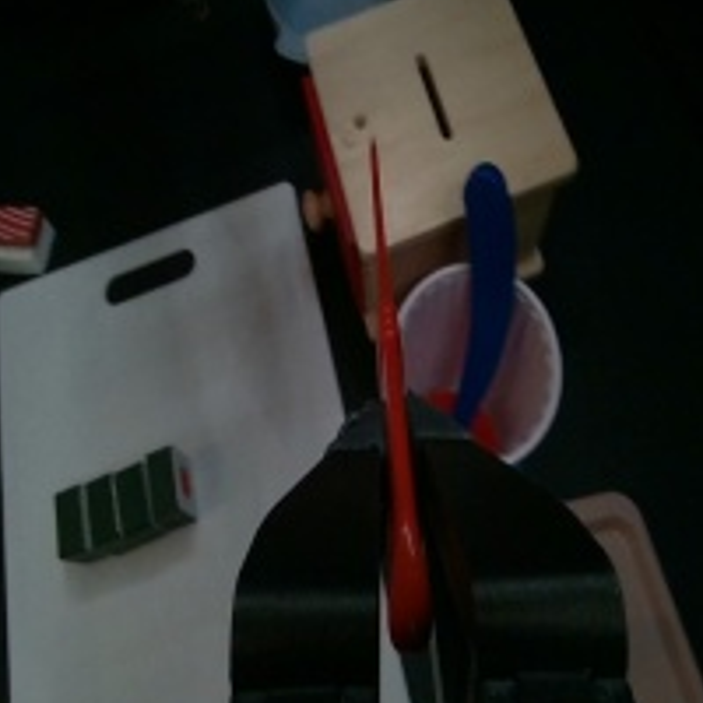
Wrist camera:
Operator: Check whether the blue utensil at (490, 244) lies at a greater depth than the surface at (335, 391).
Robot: No.
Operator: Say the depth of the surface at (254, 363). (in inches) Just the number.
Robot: 17.9
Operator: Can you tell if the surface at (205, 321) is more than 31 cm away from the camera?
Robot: Yes.
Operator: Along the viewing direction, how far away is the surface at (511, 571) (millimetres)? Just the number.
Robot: 74
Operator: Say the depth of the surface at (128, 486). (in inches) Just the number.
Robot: 15.4
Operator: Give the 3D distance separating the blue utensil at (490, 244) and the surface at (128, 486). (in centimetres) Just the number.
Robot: 27.5
